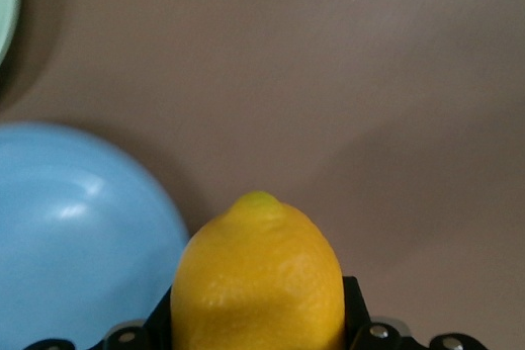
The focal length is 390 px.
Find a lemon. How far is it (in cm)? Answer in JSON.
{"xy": [258, 295], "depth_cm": 11.2}
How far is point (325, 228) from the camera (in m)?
0.263
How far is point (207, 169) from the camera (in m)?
0.257
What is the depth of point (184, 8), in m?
0.247
